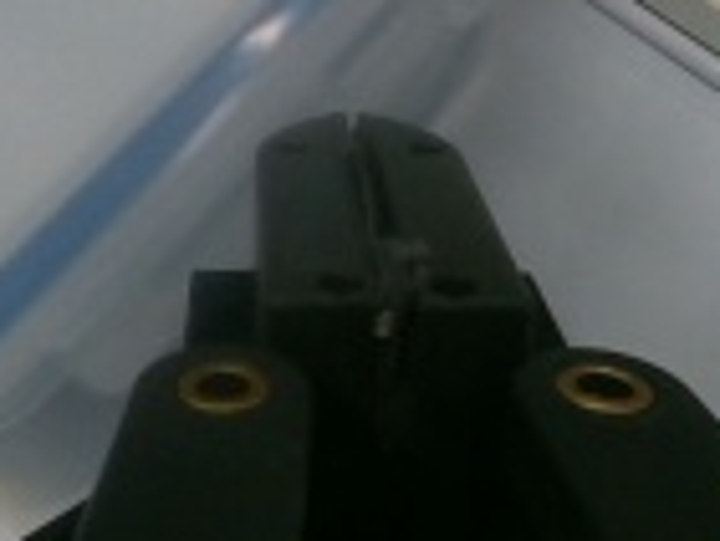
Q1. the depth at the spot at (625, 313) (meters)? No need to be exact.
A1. 0.16m from the camera.

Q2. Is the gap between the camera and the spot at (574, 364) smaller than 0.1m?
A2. Yes.

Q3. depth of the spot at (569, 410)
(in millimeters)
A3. About 74mm from the camera.

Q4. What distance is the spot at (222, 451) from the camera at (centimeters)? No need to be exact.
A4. I'd estimate 7cm.

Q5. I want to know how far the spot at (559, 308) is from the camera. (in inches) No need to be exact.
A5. 6in.

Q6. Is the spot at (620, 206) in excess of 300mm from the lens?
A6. No.

